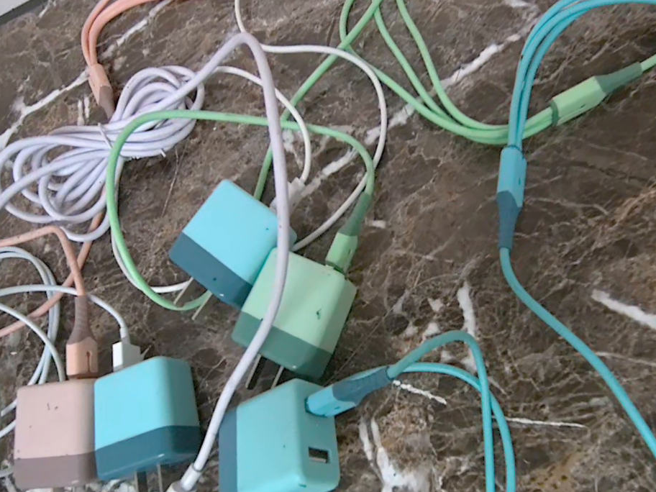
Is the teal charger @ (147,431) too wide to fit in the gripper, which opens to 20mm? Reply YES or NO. YES
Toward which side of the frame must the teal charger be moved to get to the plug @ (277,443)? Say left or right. right
